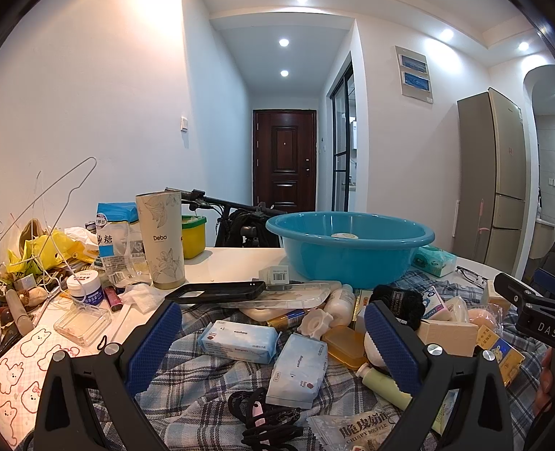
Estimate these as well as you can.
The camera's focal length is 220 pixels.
Operator: The tall Debo tumbler located at (163, 238) to the plaid shirt located at (201, 384), how far? A rough figure will do.
Robot: approximately 24 cm
Operator: Estimate the camera's range to the sugar bag located at (114, 238). A rough figure will do.
Robot: approximately 32 cm
Operator: what depth is the yellow tub located at (194, 236) at
A rough figure will do.
Robot: approximately 49 cm
Operator: Which of the surface at (346, 103) or the plaid shirt located at (201, 384) is the shorter distance from the camera?
Robot: the plaid shirt located at (201, 384)
Operator: What's the depth of the surface at (159, 189) in this frame? A rough figure will do.
Robot: approximately 105 cm
Operator: Please verify whether the lens is less than 30 cm from the green tube located at (386, 385).
Robot: yes
